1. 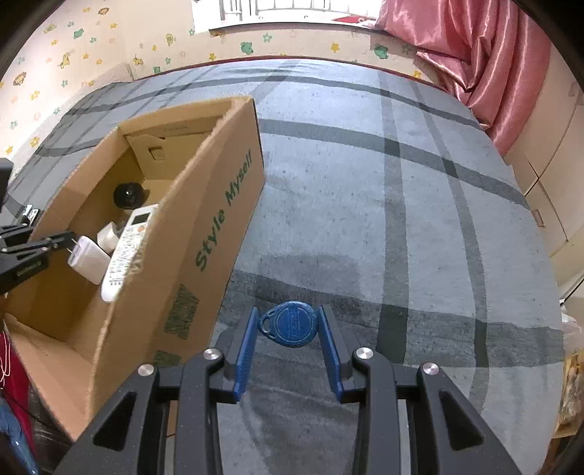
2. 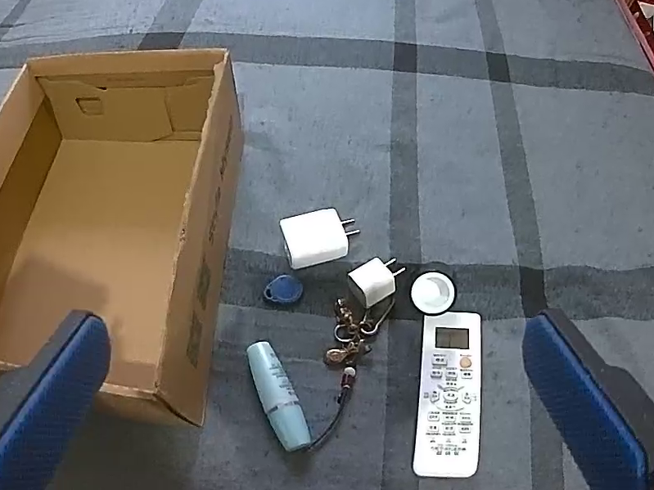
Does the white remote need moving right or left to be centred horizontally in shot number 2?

left

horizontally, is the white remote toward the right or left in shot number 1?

left

